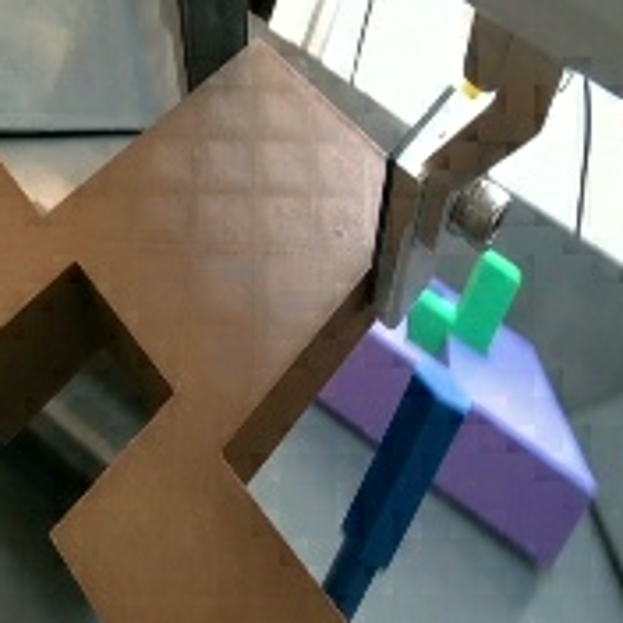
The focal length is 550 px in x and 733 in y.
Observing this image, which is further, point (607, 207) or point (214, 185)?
point (607, 207)

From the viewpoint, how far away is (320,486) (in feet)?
1.02

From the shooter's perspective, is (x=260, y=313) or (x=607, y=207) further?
(x=607, y=207)

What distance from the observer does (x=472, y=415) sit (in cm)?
35.9

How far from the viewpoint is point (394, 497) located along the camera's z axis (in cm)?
19.4

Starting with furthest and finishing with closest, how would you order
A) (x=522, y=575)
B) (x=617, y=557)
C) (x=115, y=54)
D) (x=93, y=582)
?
(x=115, y=54) → (x=617, y=557) → (x=522, y=575) → (x=93, y=582)

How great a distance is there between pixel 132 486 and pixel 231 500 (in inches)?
1.05

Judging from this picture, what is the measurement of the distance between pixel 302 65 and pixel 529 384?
0.37 metres

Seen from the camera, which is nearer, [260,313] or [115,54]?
[260,313]

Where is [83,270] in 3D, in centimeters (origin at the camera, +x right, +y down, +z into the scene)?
(-7.2, -1.0, 17.0)

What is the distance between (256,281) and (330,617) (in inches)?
3.03

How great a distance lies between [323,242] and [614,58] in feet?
0.34

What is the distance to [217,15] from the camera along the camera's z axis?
0.21m

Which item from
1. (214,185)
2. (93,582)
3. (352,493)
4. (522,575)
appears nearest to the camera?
(93,582)

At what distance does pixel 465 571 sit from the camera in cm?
32.5

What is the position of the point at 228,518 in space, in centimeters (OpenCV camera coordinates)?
(-2.2, 4.1, 14.3)

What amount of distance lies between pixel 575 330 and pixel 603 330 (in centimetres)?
2.8

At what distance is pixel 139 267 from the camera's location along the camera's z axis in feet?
0.56

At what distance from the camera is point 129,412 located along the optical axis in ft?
0.85

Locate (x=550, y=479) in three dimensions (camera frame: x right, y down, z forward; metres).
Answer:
(0.149, 0.079, 0.356)

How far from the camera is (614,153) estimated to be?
771 mm

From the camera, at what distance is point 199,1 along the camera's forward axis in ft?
0.65

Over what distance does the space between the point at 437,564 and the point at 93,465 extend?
0.21m
